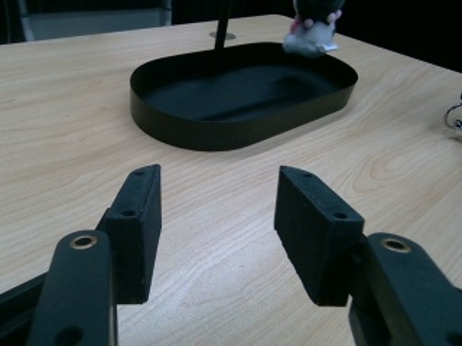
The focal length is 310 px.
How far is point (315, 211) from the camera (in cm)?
7.8
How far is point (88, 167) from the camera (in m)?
0.25
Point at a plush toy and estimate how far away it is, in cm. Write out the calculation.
Pixel: (309, 39)
Edges: (292, 23), (333, 30)
Span in pixels = √((333 - 292)² + (30 - 23)²) = 42 px
Physical span ≈ 5.1 cm
Distance = focal length × physical span / span in pixels = 310 × 5.1 / 42 = 37.6 cm
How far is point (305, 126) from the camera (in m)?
0.33
